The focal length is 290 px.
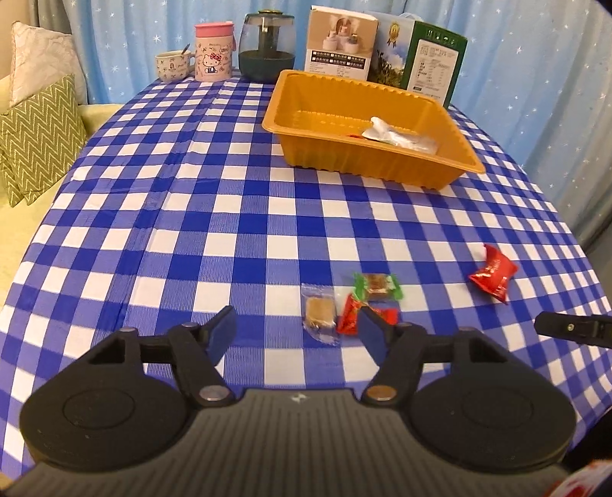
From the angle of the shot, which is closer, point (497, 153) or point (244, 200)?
point (244, 200)

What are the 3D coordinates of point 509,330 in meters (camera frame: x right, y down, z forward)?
(0.206, 0.086, 0.213)

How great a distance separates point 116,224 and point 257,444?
0.276 metres

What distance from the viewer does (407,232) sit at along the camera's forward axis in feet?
0.937

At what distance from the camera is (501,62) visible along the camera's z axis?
1.886ft

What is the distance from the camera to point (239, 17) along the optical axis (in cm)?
65.0

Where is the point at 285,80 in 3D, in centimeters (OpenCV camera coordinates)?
(-1.8, -23.8, 37.3)

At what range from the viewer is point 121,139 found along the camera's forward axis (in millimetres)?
349

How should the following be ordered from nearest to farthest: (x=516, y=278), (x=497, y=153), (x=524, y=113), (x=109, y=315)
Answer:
1. (x=109, y=315)
2. (x=516, y=278)
3. (x=497, y=153)
4. (x=524, y=113)

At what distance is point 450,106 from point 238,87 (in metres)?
0.543

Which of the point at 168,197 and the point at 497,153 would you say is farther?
the point at 497,153

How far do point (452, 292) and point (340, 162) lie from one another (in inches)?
7.43

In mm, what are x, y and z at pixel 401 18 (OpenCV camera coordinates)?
(192, -416, 382)

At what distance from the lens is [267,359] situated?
0.187m

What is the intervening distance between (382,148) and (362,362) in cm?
20.6

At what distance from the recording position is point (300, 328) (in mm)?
205

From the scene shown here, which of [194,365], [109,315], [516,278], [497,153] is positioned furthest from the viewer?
[497,153]

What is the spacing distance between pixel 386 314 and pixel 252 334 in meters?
0.103

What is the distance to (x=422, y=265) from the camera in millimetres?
258

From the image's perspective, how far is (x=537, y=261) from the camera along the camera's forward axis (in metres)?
0.279

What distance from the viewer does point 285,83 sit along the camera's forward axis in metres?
0.362

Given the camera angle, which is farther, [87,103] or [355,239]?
[87,103]

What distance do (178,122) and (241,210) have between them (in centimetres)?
22.8
